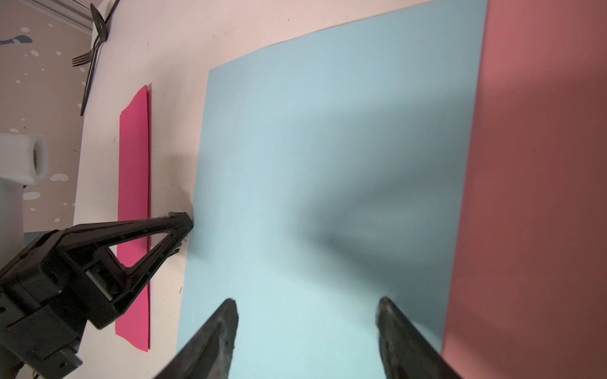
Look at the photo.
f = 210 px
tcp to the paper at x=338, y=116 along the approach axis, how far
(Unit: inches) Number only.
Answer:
2.7
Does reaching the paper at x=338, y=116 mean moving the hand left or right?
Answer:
right
